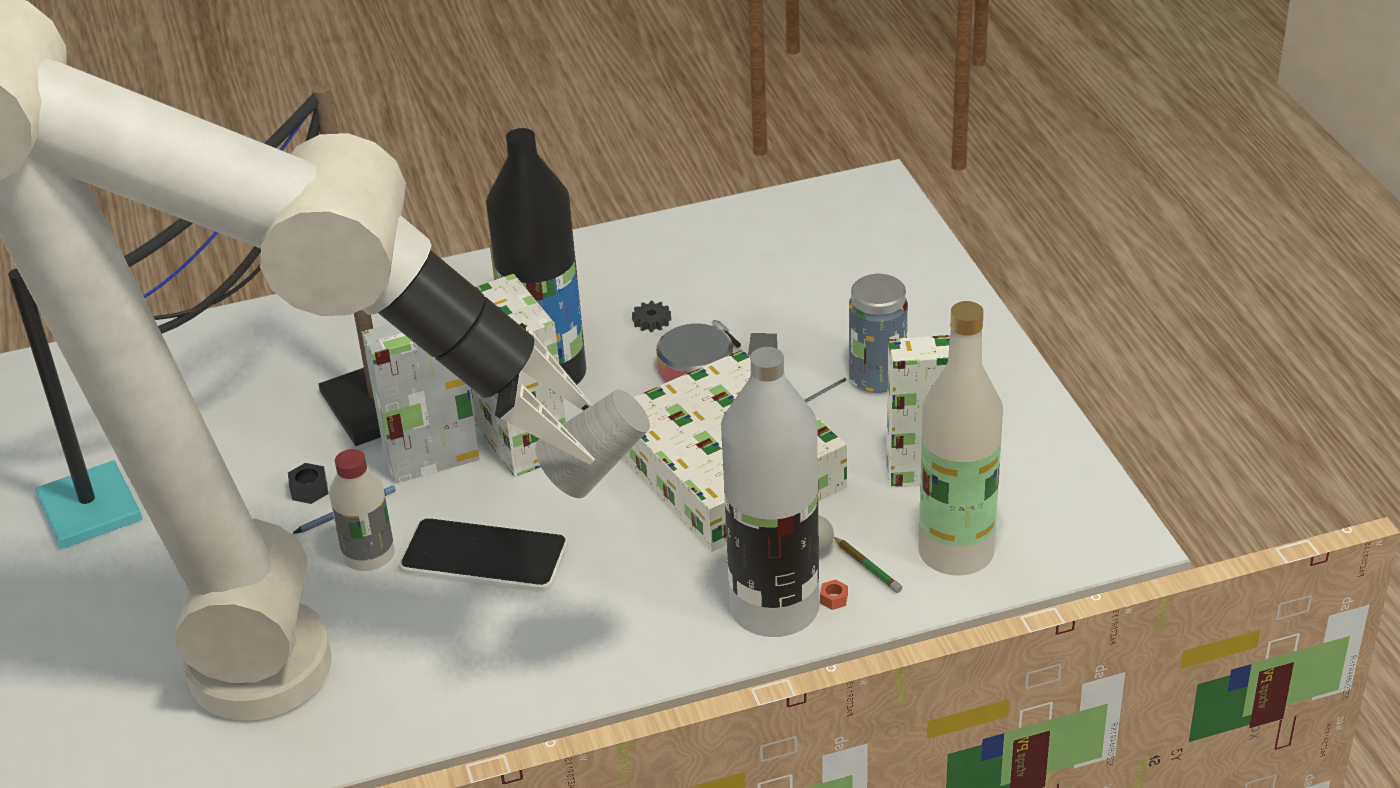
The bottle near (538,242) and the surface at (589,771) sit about 0.8 m from each other.
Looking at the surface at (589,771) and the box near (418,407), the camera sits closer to the surface at (589,771).
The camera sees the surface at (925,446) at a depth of 2.0 m.
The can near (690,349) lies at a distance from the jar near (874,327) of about 0.2 m.
